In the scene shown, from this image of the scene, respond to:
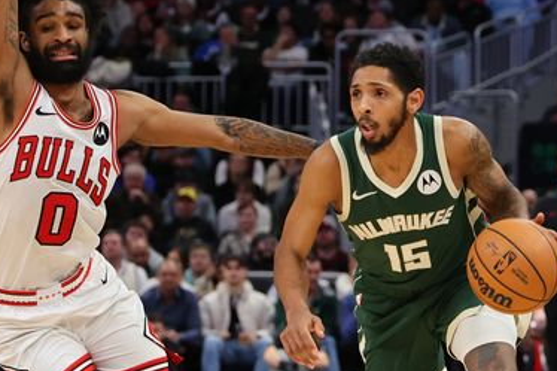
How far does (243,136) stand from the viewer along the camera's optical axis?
20.9 feet

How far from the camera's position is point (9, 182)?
584cm

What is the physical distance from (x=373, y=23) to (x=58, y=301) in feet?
45.6

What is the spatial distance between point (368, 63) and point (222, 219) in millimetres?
11184

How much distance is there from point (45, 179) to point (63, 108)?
0.28 metres

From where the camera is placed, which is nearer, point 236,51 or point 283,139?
point 283,139

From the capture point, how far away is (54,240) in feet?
19.3

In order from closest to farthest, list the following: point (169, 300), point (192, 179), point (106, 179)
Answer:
point (106, 179) < point (169, 300) < point (192, 179)

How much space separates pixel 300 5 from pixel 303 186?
48.9 ft

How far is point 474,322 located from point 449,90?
43.2 ft

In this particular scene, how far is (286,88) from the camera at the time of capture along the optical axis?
18890 millimetres

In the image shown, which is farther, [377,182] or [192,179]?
[192,179]

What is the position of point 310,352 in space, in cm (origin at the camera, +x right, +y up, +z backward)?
(10, -54, -572)

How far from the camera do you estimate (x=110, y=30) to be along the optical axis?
67.4 ft

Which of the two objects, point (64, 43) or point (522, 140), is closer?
point (64, 43)

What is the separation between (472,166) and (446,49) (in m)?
14.0

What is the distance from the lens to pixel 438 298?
6225 millimetres

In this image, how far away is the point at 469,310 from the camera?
20.1 feet

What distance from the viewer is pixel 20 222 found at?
230 inches

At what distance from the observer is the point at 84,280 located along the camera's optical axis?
605cm

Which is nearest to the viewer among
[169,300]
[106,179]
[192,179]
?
[106,179]

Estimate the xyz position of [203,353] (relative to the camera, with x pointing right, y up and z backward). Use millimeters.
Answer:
(-636, -1424, -14822)

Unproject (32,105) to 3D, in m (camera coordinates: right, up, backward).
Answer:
(-0.82, 0.27, -5.88)
